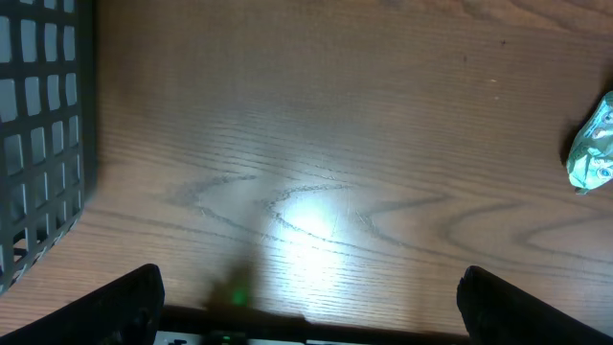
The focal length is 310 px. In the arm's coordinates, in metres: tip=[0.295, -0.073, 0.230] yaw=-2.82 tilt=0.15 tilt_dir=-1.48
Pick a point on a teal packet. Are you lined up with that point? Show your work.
Teal packet: pixel (590, 157)
Going straight down, the gripper lands at: (300, 134)
Offset right in the image ≈ 0.280 m
Offset up in the image ≈ -0.011 m
Image right, in the arm's axes = (cos(yaw), sin(yaw)) = (cos(-2.82), sin(-2.82)) = (-0.949, -0.316)
Image up, in the arm's axes = (-sin(yaw), cos(yaw)) = (0.316, -0.949)
Move = offset right * image right + offset up * image up = 0.280 * (-0.949, -0.316) + (-0.011) * (0.316, -0.949) = (-0.269, -0.078) m
Target = tip + move = (0.295, -0.073) + (-0.269, -0.078) = (0.026, -0.151) m
Length of the move = sqrt((-0.269)^2 + (-0.078)^2) = 0.280 m
Lined up (within 0.02 m)? 0.280 >= 0.02, so no
